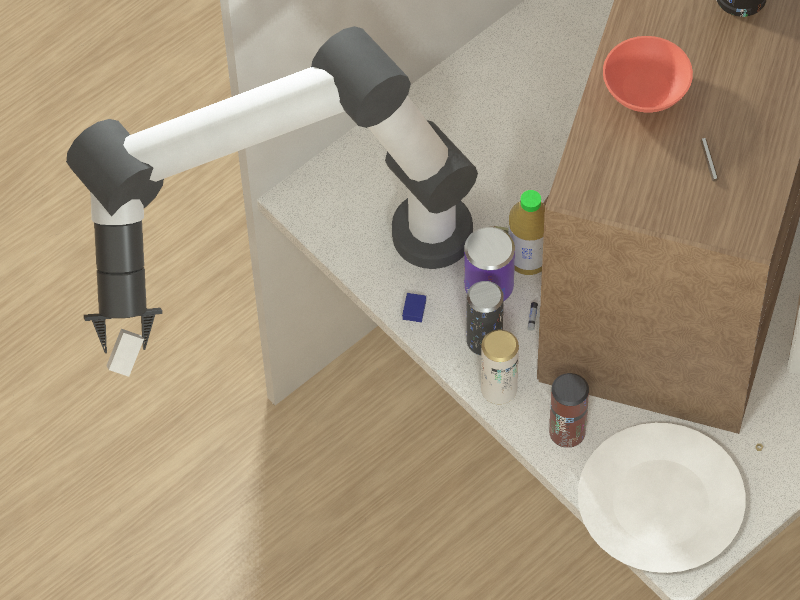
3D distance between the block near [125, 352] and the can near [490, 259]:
57cm
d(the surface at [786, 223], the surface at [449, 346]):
54cm
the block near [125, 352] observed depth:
397cm
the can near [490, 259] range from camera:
418cm
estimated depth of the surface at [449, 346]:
423cm
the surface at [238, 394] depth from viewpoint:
493cm
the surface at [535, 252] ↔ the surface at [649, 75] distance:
44cm
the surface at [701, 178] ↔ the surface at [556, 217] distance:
20cm
